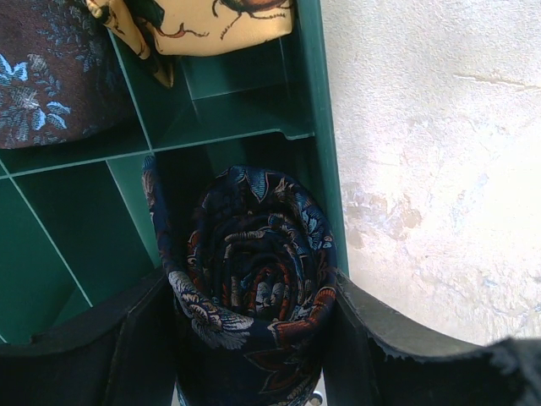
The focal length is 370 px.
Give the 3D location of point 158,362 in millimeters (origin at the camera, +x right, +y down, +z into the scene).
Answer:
(-32, 45, 103)

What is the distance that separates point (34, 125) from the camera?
0.381 feet

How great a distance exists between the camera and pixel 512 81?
180 millimetres

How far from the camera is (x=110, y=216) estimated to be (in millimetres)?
207

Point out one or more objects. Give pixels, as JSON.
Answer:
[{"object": "rolled navy tie", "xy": [254, 254]}]

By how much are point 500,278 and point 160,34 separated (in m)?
0.255

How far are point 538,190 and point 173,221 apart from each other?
209 mm

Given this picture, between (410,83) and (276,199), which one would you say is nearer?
(276,199)

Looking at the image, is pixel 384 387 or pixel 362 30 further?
pixel 362 30

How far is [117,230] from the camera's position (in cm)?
21.3

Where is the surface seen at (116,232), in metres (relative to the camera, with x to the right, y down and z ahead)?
(-0.089, 0.017, 0.211)

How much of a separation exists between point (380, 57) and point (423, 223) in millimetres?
104

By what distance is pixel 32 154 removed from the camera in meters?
0.143

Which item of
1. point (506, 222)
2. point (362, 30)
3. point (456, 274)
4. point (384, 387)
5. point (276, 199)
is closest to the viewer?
point (384, 387)

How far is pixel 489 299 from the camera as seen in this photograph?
256 mm

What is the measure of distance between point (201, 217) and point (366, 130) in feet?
0.355

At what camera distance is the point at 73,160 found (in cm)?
13.8

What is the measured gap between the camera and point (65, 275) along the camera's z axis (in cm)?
24.6
